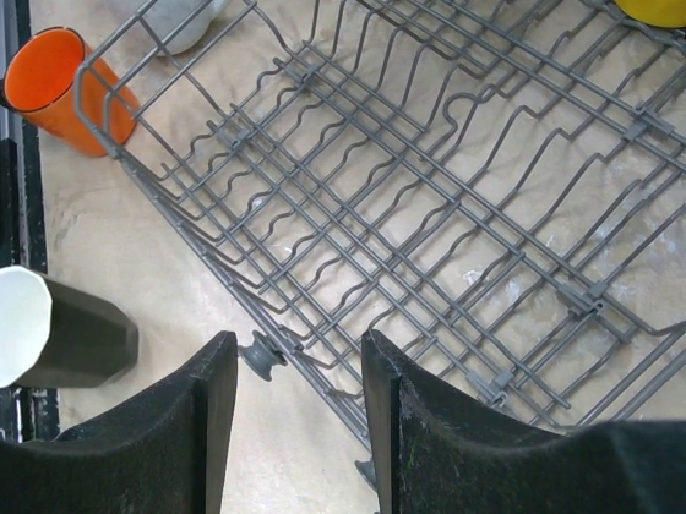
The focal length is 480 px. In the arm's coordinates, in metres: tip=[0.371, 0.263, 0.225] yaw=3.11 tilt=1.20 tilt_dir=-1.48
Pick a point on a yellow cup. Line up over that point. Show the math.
Yellow cup: pixel (657, 6)
Going straight down, the gripper lands at: (389, 389)
Error right in the picture ≈ 0.203 m
Error up in the picture ≈ 0.255 m
Picture right, in the arm's axes = (cos(yaw), sin(yaw)) = (cos(3.11), sin(3.11)) = (-1.000, 0.032)
Picture up, in the arm's axes = (-sin(yaw), cos(yaw)) = (-0.032, -1.000)
Move = error right × picture right + error up × picture up = 0.203 × (-1.000, 0.032) + 0.255 × (-0.032, -1.000) = (-0.211, -0.249) m
New position = tip + move = (0.371, 0.263) + (-0.211, -0.249) = (0.160, 0.014) m
Distance to move = √((-0.211)² + (-0.249)²) = 0.326 m
Lined up already (within 0.02 m)? 0.326 ≥ 0.02, so no
